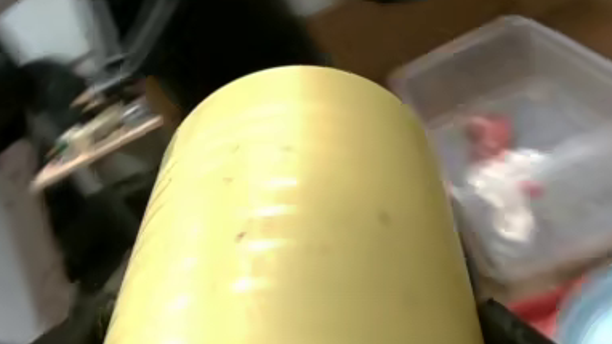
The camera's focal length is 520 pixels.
What depth does the camera see the surface at <64, 183> at? Answer in millimetres. Digits only.

2502

Depth to the surface at <518, 40>, please. Answer in millimetres. Digits only.

662

Is the surface at <289, 341> nearer to the camera than the surface at <566, 133>, or the other way round?

surface at <289, 341>

distance camera the surface at <495, 287>
Answer in millimetres. Digits only.

470

